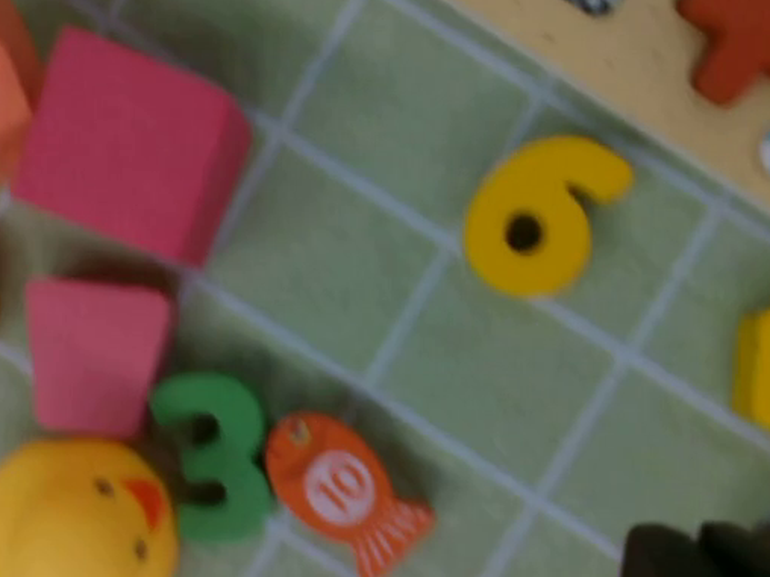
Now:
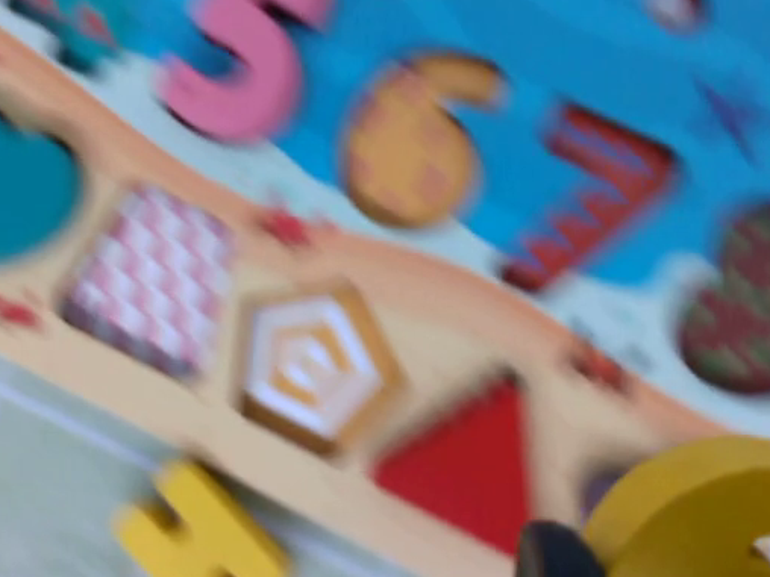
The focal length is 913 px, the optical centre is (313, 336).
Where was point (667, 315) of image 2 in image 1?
out of view
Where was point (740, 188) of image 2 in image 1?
out of view
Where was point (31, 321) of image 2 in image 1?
out of view
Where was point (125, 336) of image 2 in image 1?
out of view
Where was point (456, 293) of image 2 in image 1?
out of view
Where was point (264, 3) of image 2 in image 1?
out of view
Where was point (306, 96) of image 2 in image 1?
out of view
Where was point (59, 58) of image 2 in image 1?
out of view
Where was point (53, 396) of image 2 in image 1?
out of view
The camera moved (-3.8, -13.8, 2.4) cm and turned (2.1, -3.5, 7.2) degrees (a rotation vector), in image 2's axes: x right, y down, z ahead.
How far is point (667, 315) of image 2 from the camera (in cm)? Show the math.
Match in image 1: out of view, so can't triangulate
Depth ≈ 19.1 cm
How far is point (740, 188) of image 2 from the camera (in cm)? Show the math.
Match in image 1: out of view, so can't triangulate
Depth ≈ 19.1 cm
